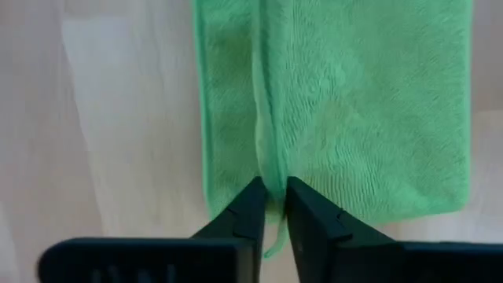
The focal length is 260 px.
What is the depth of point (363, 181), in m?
0.135
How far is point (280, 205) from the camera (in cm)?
10.0
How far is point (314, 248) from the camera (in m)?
0.068
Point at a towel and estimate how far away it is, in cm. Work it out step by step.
Pixel: (354, 118)
Endpoints: (201, 128), (469, 128)
Size in the image = 469 - 201 = 268 px
True size ≈ 15.2 cm
Depth = focal length · true size / size in the image = 260 · 15.2 / 268 = 14.7 cm
